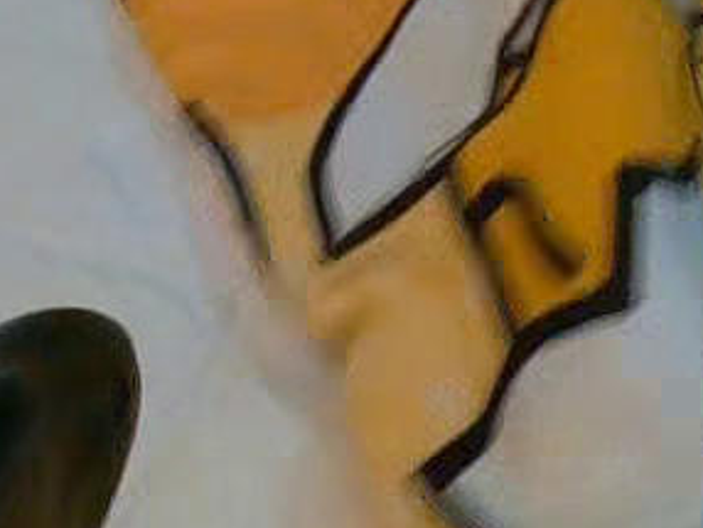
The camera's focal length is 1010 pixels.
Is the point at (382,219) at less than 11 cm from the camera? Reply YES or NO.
NO
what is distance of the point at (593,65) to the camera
It's about 20.7 cm away.
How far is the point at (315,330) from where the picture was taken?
Maybe 23.6 cm.
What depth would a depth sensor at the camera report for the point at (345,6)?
Its depth is about 32.1 cm.
